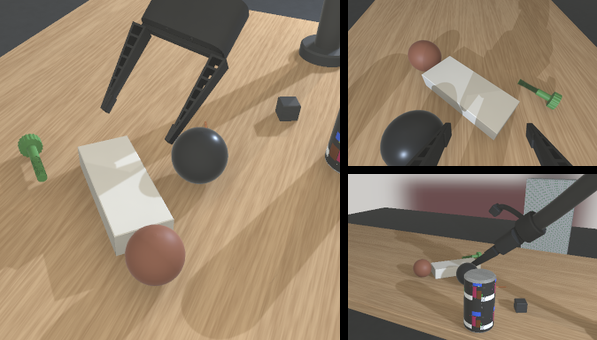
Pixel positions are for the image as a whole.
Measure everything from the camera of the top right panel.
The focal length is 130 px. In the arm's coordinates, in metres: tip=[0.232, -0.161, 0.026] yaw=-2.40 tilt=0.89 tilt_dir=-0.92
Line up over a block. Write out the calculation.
Block: at (471, 95)
Going straight down, the gripper lands at: (484, 140)
Offset right in the image ≈ -0.024 m
Offset up in the image ≈ 0.056 m
Image right, in the arm's axes = (cos(yaw), sin(yaw)) = (cos(-2.40), sin(-2.40)) = (-0.737, -0.675)
Image up, in the arm's axes = (-sin(yaw), cos(yaw)) = (0.675, -0.737)
Move = offset right * image right + offset up * image up = -0.024 * (-0.737, -0.675) + 0.056 * (0.675, -0.737) = (0.055, -0.025) m
Goal = tip + move = (0.232, -0.161) + (0.055, -0.025) = (0.287, -0.186) m
Length of the move = sqrt(0.055^2 + (-0.025)^2) = 0.060 m
Lined up to begin with (within 0.02 m)? 0.060 >= 0.02, so no
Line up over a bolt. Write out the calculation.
Bolt: at (550, 99)
Going straight down, the gripper lands at: (484, 140)
Offset right in the image ≈ 0.108 m
Offset up in the image ≈ 0.066 m
Image right, in the arm's axes = (cos(yaw), sin(yaw)) = (cos(-2.40), sin(-2.40)) = (-0.737, -0.675)
Image up, in the arm's axes = (-sin(yaw), cos(yaw)) = (0.675, -0.737)
Move = offset right * image right + offset up * image up = 0.108 * (-0.737, -0.675) + 0.066 * (0.675, -0.737) = (-0.035, -0.122) m
Goal = tip + move = (0.232, -0.161) + (-0.035, -0.122) = (0.197, -0.283) m
Length of the move = sqrt((-0.035)^2 + (-0.122)^2) = 0.127 m
Lined up to begin with (within 0.02 m)? 0.127 >= 0.02, so no
